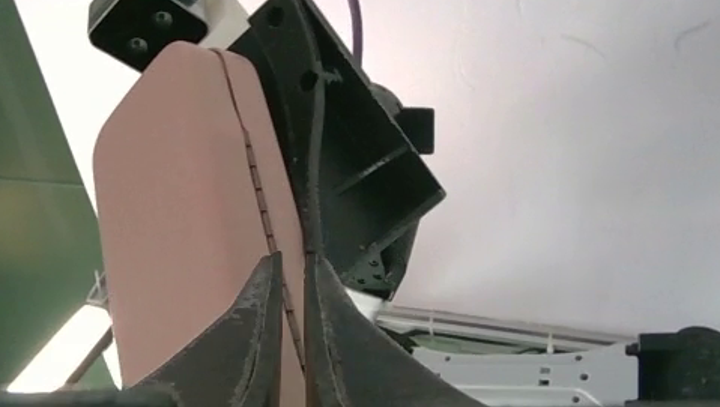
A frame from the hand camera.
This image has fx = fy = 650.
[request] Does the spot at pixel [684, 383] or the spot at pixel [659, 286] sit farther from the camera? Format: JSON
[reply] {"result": "spot at pixel [659, 286]"}
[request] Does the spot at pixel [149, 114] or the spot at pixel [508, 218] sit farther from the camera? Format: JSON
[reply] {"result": "spot at pixel [508, 218]"}
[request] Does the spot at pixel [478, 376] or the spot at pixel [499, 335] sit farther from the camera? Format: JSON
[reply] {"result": "spot at pixel [499, 335]"}
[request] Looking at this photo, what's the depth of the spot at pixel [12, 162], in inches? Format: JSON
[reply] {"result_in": 53.3}
